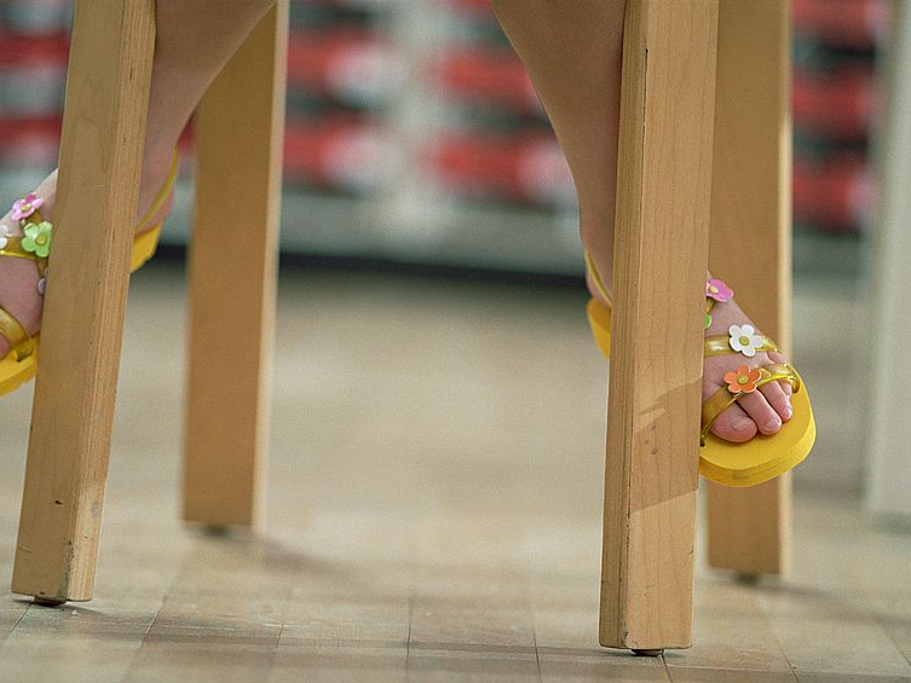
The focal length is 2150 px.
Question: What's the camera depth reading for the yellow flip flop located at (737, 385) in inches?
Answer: 40.6

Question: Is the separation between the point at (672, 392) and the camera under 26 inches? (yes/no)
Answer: no

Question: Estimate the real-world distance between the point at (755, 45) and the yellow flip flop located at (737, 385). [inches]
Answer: 9.0

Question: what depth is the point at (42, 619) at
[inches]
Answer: 40.6

